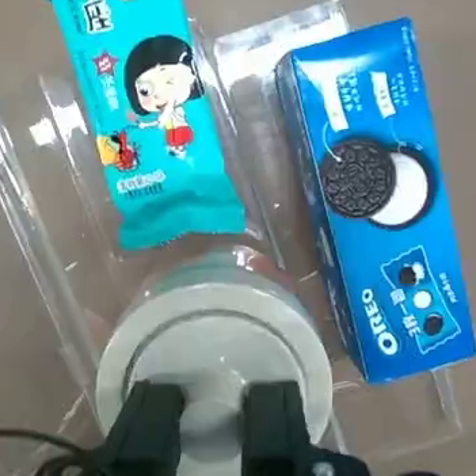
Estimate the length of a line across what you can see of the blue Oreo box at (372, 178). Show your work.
Actual size ≈ 17.2 cm
Edges: (341, 37), (416, 373)
Size in the image = √((416 − 341)² + (373 − 37)²) = 344 px
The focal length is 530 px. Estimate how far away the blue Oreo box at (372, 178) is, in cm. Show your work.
Depth = focal length × actual size ÷ size in the image = 530 × 17.2 ÷ 344 = 26.5 cm
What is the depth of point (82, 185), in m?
0.325
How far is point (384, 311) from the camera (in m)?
0.267
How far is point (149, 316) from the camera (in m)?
0.166
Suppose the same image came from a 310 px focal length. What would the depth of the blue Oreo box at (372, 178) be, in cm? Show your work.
Depth = focal length × actual size ÷ size in the image = 310 × 17.2 ÷ 344 = 15.5 cm
